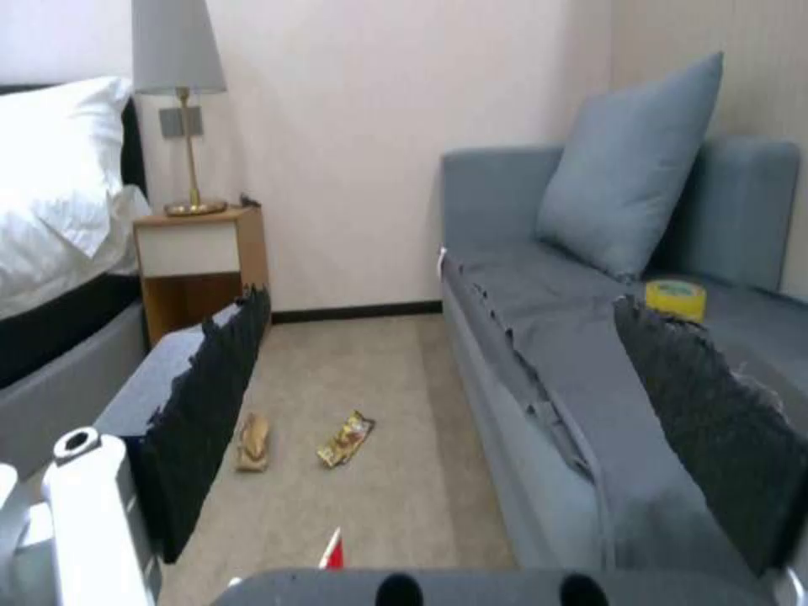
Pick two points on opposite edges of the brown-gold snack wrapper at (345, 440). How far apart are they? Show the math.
Physical size ≈ 18.8 cm
Endpoints: (324, 464), (367, 418)
Size in pixels = √((367 - 324)² + (464 - 418)²) = 63 px
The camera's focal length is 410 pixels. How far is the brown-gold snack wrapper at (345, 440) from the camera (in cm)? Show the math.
Distance = focal length × physical size / size in pixels = 410 × 18.8 / 63 = 122.3 cm
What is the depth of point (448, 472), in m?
1.054
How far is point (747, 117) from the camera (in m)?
1.164
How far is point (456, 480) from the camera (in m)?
1.028
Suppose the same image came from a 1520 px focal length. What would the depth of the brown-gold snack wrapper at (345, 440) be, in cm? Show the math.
Distance = focal length × physical size / size in pixels = 1520 × 18.8 / 63 = 453.6 cm
